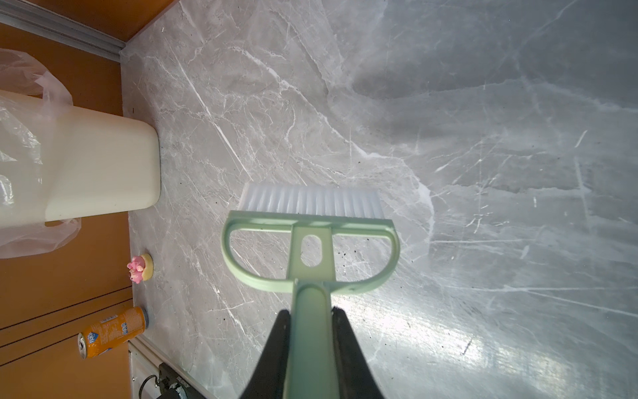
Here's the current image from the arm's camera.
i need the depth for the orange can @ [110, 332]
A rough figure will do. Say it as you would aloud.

fifty-one centimetres

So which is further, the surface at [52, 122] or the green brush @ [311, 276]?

the surface at [52, 122]

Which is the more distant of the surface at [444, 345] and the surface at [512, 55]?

the surface at [444, 345]

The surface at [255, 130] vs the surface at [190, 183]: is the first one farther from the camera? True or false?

false

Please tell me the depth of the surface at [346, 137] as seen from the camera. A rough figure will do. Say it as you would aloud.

twenty-five centimetres

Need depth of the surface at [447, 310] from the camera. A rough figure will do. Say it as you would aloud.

twenty-one centimetres

